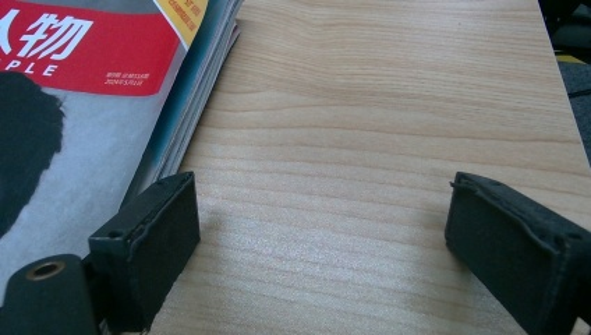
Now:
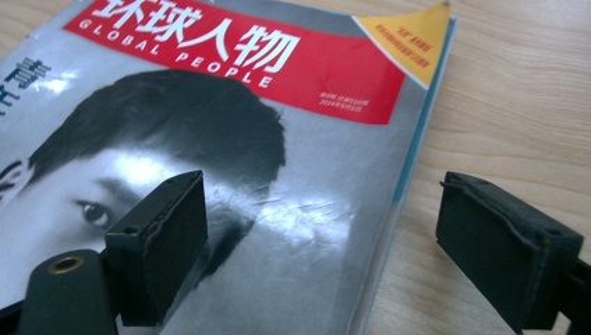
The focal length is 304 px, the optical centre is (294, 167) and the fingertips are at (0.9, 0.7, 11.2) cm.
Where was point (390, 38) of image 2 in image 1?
[178, 9]
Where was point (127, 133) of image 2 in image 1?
out of view
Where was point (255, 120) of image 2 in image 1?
[33, 111]
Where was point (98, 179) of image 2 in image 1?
out of view
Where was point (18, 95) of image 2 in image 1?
out of view
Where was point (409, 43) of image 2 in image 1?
[190, 11]
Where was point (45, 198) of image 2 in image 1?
out of view
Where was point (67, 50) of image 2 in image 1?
out of view
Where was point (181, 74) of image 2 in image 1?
out of view
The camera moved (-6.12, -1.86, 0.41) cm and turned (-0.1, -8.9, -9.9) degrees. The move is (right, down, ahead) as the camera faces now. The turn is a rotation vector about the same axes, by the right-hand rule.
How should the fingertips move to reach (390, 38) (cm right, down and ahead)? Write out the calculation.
Match in image 1: (178, 9)
Lens distortion: small
With the camera's turn undone = (178, 9) rotated by (0.1, 8.9, 9.9) degrees = (256, 1)
Parallax in x = 256 - 390 = -134 px
Pixels from centre = 256 - 294 = -38 px
Depth = (focal length · move right - pixels from centre · move ahead) / parallax = (304 · (-6.12) - (-38) · 0.41) / (-134) = (-1860.48 - (-15.58)) / (-134) = -1844.9 / (-134) = 13.8 cm
Right of the camera = (x - centre x) · depth / focal length = (390 - 294) · 13.8 / 304 = 4.4 cm
Down from the camera = (y - centre y) · depth / focal length = (38 - 167) · 13.8 / 304 = -5.9 cm
Offset = (right, down, depth) - fingertips = (4.4, -5.9, 13.8) - (0.9, 0.7, 11.2) = (3.5, -6.6, 2.6) cm
Between the fingers? no
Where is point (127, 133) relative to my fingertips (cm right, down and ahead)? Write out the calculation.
Match in image 1: out of view, so can't triangulate
Depth ≈ 13.0 cm
Right of the camera = (x - centre x) · depth / focal length = (127 - 294) · 13.0 / 304 = -7.1 cm
Down from the camera = (y - centre y) · depth / focal length = (133 - 167) · 13.0 / 304 = -1.5 cm
Offset = (right, down, depth) - fingertips = (-7.1, -1.5, 13.0) - (0.9, 0.7, 11.2) = (-8.0, -2.2, 1.8) cm
Between the fingers? no
